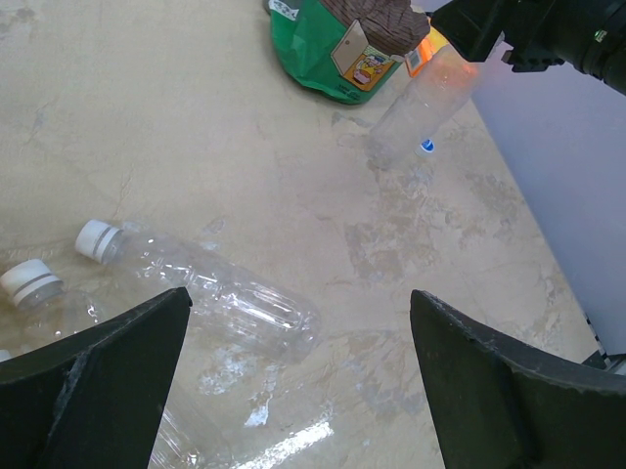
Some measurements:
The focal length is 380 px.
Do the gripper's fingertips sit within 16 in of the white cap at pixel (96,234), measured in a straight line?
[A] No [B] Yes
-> B
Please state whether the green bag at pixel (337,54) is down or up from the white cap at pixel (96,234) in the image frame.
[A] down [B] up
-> B
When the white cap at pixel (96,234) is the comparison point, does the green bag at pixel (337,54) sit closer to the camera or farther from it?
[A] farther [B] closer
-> A
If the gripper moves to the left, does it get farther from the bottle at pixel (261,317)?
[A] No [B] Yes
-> A
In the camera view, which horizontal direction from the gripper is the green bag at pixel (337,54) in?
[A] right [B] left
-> A
